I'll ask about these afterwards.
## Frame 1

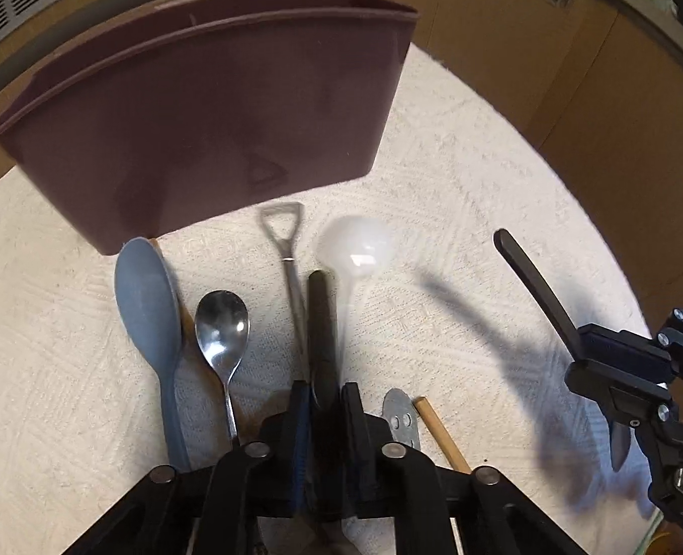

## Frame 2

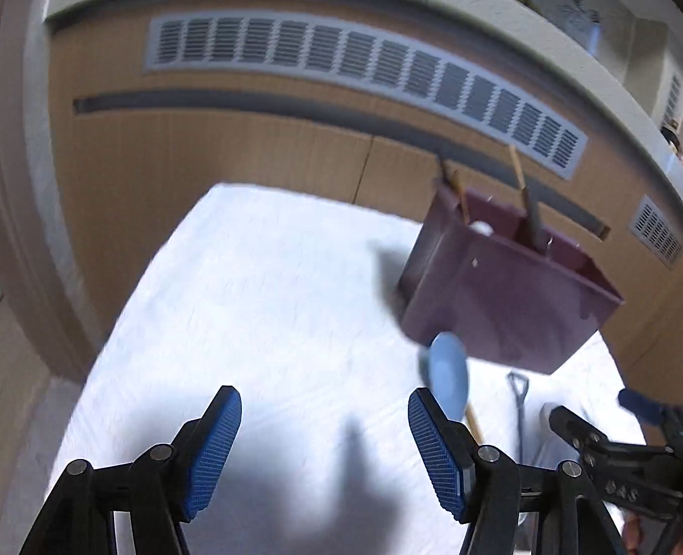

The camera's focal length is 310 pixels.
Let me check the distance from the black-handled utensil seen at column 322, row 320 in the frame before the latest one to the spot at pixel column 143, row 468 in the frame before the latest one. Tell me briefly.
My estimate is 11.2 centimeters.
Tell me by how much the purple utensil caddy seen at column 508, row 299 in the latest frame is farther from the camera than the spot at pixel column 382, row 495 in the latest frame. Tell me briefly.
Around 5.8 centimeters, I think.
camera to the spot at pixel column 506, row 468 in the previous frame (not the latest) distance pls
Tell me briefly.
It's 11.9 centimeters away.
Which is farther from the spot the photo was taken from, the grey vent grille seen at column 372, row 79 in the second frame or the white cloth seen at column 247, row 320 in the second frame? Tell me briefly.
The grey vent grille, it's more distant.
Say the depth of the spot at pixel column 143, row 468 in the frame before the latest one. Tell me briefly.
Somewhere near 10.0 centimeters.
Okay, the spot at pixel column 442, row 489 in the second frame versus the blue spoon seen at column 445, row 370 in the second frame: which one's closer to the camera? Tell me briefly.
Looks like the spot at pixel column 442, row 489 in the second frame.
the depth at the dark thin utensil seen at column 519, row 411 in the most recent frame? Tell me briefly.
That's 20.1 centimeters.
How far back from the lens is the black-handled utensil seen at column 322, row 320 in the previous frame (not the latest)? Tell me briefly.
Its depth is about 13.5 centimeters.
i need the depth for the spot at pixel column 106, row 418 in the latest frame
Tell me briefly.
The spot at pixel column 106, row 418 in the latest frame sits about 12.1 centimeters away.
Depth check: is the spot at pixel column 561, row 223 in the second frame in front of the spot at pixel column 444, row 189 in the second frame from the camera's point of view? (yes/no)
no
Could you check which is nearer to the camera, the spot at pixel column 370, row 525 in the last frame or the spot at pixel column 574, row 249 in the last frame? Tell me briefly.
Looks like the spot at pixel column 370, row 525 in the last frame.
